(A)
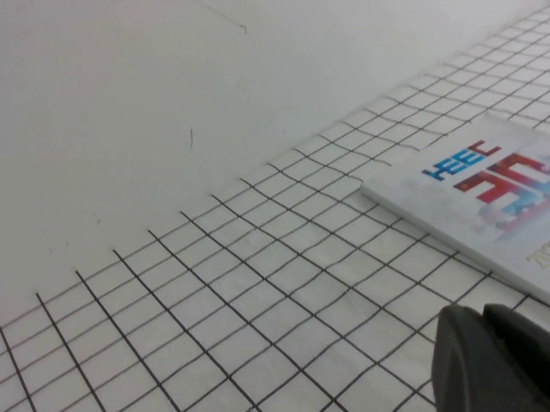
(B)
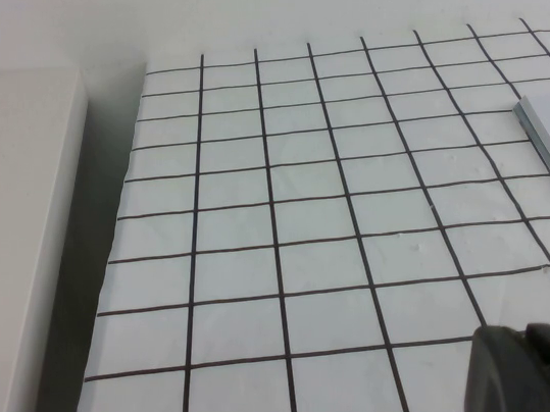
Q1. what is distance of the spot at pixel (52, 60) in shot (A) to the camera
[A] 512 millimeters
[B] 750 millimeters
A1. [A]

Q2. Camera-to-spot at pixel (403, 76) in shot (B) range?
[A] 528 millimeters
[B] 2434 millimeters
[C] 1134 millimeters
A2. [A]

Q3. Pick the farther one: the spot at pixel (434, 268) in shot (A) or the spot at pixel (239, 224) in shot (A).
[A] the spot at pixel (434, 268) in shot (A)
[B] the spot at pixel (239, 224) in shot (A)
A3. [B]

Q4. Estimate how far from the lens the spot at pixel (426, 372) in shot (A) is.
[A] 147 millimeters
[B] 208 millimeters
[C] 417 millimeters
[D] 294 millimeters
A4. [C]

